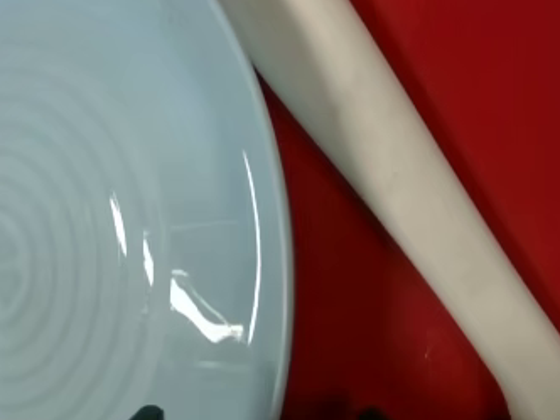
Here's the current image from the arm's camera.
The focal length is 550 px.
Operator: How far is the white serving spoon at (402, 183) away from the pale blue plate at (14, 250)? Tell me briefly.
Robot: Roughly 104 millimetres.
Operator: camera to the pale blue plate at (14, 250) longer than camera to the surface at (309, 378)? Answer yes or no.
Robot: yes
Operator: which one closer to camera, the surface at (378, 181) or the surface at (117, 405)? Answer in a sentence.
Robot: The nearer one is the surface at (378, 181).
